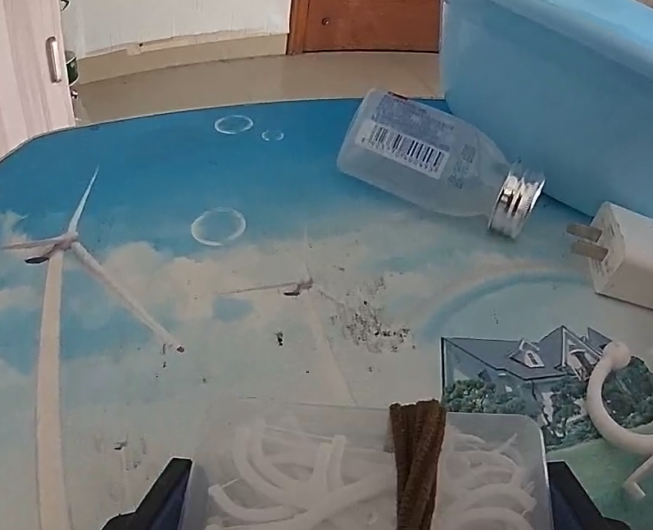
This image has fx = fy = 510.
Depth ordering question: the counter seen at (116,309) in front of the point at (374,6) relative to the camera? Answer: yep
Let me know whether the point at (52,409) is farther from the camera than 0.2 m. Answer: nope
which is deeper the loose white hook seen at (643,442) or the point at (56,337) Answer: point at (56,337)
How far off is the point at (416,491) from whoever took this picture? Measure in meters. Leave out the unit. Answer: 0.094
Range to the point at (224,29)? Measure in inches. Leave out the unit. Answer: 57.8
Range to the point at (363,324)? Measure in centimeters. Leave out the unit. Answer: 15.9
